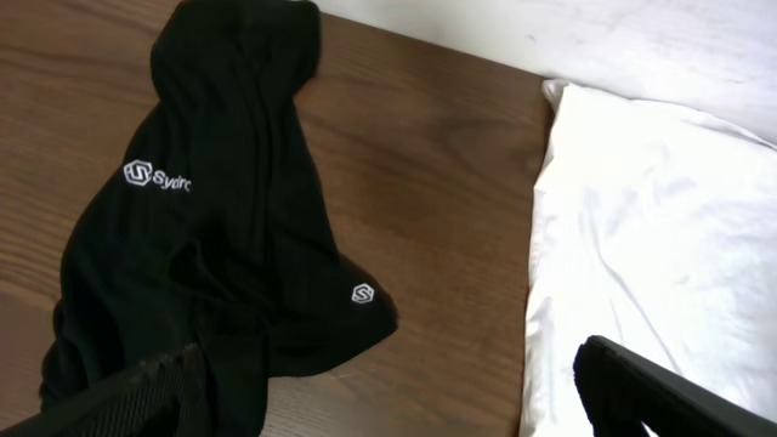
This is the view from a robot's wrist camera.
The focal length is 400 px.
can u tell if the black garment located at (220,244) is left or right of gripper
Measured against the claw, the black garment located at (220,244) lies left.

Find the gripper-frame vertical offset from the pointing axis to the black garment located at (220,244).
The up/down move of the end effector in its own frame that lines it up with the black garment located at (220,244) is 8.6 cm down.

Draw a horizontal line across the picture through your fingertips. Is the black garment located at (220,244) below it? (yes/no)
No.

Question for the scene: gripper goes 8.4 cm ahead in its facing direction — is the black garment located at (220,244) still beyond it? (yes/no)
yes

